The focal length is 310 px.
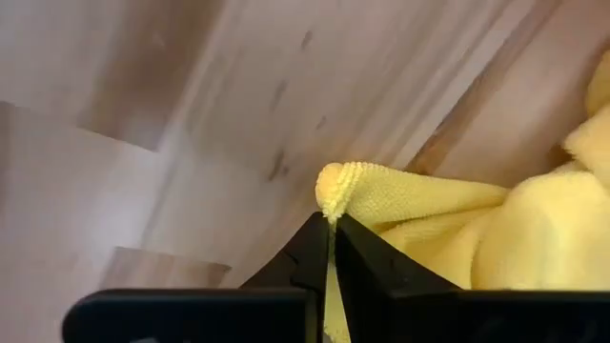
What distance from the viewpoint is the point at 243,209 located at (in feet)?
0.38

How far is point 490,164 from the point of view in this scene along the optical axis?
0.452 ft

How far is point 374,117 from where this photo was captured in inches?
4.40

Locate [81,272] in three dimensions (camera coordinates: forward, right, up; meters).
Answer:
(0.108, -0.079, -0.034)

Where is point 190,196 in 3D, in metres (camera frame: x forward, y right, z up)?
(0.105, -0.040, -0.008)

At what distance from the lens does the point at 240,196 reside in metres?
0.11

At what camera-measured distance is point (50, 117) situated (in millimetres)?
80

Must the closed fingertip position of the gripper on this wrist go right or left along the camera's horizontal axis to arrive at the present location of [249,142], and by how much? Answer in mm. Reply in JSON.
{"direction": "left", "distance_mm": 29}

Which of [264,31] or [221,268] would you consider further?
[221,268]

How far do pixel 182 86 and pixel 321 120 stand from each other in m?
0.04

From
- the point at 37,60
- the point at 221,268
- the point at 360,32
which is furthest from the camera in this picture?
the point at 221,268

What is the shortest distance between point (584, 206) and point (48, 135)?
0.17m

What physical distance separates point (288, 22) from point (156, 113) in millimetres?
45

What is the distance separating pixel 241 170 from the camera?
0.11 metres

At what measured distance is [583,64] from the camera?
129mm

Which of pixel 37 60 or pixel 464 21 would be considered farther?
pixel 464 21

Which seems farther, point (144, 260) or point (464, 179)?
point (464, 179)

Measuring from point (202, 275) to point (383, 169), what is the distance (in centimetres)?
8.5

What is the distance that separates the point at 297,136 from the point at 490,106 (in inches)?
3.23

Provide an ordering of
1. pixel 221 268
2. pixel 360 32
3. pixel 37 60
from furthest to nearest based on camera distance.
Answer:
pixel 221 268
pixel 360 32
pixel 37 60

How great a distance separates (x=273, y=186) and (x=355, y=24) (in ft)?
0.20

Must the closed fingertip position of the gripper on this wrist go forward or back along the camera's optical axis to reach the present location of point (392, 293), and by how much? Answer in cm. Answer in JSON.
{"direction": "back", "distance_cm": 5.3}

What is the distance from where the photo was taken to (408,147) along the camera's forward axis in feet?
0.41

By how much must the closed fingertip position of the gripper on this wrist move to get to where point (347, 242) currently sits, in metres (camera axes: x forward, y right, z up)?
(-0.027, 0.001, 0.001)

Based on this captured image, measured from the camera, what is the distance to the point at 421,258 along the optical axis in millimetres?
116

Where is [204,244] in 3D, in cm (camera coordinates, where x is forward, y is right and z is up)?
(11.8, -3.9, -2.7)

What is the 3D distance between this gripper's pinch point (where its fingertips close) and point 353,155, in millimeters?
28
